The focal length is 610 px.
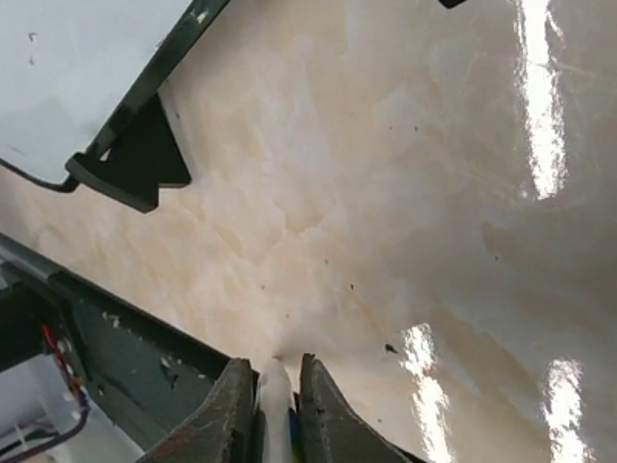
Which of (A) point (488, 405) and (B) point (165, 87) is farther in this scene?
(B) point (165, 87)

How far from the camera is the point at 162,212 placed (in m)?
0.241

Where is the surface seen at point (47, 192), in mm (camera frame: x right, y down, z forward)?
(-160, -24, 370)

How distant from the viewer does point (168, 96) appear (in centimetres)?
19.9

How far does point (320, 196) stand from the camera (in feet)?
0.512

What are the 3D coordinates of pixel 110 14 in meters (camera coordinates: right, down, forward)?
(-0.044, -0.048, 0.136)

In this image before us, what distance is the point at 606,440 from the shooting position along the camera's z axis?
0.114m

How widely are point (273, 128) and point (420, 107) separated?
51 mm

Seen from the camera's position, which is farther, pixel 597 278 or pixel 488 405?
pixel 488 405

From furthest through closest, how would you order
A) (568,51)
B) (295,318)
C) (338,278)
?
(295,318) → (338,278) → (568,51)

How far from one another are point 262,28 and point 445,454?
118 millimetres

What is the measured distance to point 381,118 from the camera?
129mm

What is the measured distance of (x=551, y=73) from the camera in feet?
0.318

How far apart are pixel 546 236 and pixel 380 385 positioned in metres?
0.076

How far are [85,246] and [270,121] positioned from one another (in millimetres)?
230

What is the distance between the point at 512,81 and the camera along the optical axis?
0.103m

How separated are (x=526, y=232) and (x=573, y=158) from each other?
0.057ft

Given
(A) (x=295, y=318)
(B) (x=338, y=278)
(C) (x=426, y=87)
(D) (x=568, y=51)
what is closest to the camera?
(D) (x=568, y=51)

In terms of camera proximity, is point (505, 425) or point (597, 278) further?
point (505, 425)

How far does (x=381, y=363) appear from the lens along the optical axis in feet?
0.535

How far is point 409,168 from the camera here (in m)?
0.128

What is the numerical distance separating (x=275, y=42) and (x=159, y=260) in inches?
5.68

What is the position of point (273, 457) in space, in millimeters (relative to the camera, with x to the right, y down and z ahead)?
(-6, 37, 97)
